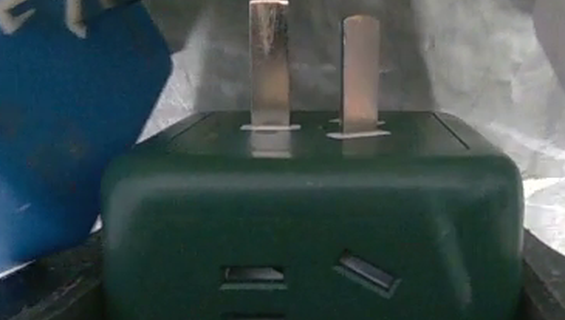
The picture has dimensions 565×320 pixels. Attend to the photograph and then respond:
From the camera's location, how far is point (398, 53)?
0.137 m

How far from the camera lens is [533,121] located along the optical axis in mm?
144

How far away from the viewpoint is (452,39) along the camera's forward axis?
13.4cm

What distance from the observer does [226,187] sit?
0.087 meters

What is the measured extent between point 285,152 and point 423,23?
5.6 cm

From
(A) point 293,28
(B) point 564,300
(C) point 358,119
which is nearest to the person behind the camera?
(B) point 564,300

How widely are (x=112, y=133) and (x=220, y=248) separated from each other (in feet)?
0.106

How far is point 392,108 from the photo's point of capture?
0.146 meters

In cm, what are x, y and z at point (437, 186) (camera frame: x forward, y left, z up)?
(8.5, -2.0, -0.3)

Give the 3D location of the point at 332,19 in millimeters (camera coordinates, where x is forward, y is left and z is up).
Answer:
(135, -10, 29)

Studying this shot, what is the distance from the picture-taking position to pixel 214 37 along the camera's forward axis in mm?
140

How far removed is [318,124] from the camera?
0.391ft

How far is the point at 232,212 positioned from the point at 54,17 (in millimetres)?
45

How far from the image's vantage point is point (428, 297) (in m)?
0.088

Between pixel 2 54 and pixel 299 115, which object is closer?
pixel 2 54

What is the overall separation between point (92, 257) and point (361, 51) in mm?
54

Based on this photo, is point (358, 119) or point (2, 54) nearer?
point (2, 54)

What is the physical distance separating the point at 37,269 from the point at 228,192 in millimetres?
32

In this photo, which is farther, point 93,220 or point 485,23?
point 485,23

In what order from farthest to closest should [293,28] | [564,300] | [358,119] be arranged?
[293,28], [358,119], [564,300]

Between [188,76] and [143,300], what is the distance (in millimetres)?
66

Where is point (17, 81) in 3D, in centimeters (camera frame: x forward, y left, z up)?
(9.5, 3.5, 1.1)

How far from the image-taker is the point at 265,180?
3.42 inches
